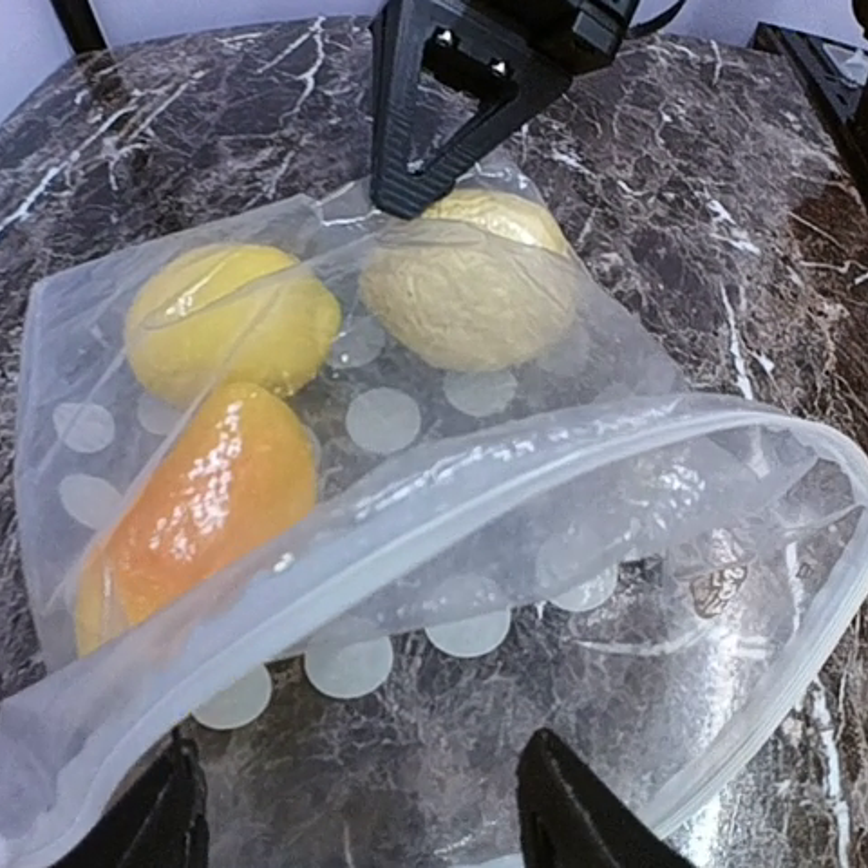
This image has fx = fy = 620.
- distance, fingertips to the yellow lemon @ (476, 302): 15.4 cm
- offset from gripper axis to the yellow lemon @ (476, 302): 4.0 cm to the right, 4.5 cm up
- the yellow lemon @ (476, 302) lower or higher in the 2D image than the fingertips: higher
